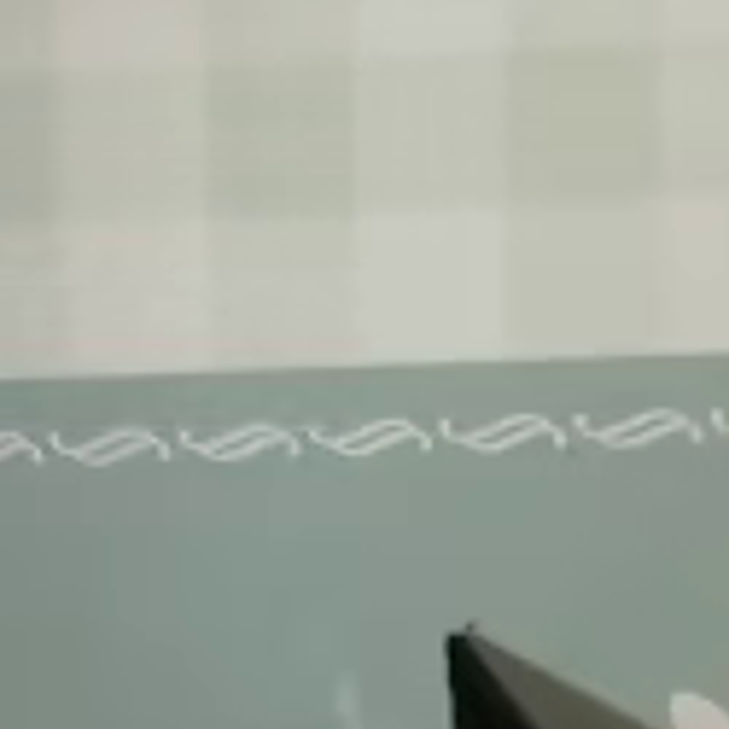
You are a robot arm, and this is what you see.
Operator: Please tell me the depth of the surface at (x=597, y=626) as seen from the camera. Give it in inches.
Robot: 14.9 in
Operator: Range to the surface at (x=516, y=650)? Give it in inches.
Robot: 14.8 in
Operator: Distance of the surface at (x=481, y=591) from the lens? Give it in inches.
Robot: 14.9 in
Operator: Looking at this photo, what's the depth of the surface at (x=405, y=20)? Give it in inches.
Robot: 14.7 in
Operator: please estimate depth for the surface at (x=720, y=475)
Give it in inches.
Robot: 15.0 in
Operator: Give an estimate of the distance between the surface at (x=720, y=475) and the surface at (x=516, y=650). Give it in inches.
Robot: 2.9 in
